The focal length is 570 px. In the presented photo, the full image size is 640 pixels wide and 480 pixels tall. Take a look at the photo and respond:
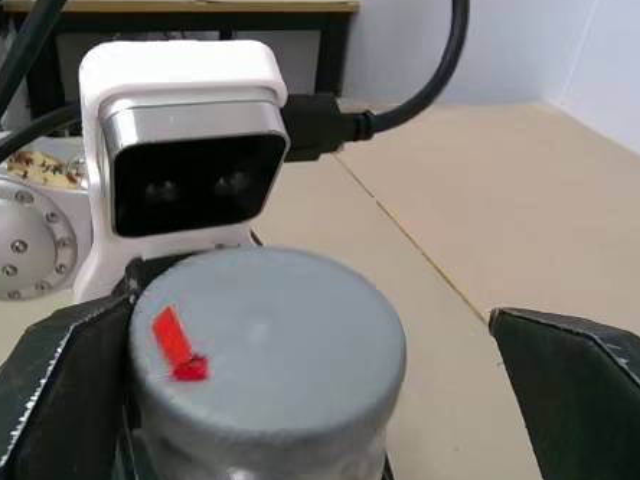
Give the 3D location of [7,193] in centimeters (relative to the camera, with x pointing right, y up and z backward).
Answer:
(-11.5, 1.7, -20.3)

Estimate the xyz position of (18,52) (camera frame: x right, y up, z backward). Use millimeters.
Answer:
(-70, 43, -128)

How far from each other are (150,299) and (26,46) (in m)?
0.073

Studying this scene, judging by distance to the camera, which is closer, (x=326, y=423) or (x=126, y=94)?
(x=326, y=423)

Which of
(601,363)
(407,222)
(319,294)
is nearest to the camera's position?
(601,363)

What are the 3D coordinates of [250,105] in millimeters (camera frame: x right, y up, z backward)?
(-16, 30, -130)

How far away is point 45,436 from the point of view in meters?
0.059

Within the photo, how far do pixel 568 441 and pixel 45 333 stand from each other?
0.072 m

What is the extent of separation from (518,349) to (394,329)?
0.020 metres

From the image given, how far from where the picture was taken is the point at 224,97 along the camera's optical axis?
0.128 metres

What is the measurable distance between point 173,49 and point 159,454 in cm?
8.8

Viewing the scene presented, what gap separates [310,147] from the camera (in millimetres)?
165

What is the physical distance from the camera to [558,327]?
85 millimetres

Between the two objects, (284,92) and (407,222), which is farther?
(407,222)

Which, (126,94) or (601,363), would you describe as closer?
(601,363)

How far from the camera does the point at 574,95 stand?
87.0 cm

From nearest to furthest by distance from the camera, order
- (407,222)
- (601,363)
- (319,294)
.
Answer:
(601,363), (319,294), (407,222)

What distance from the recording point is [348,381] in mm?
86

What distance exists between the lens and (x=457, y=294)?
1.519 ft

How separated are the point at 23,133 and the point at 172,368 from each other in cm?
11.4

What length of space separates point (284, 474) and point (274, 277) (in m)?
0.039

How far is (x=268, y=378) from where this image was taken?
0.083 metres

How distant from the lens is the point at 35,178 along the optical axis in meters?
0.209
